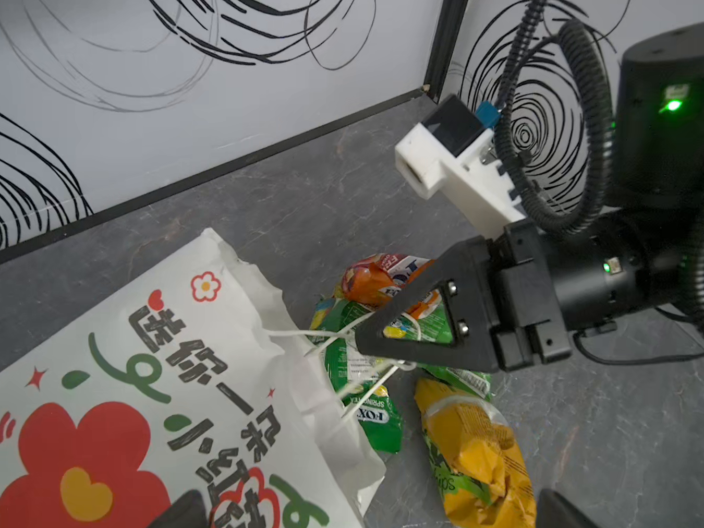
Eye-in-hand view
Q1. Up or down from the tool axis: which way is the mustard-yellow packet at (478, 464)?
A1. down

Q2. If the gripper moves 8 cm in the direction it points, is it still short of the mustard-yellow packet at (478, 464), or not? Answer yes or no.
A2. yes

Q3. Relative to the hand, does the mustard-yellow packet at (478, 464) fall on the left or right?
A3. right

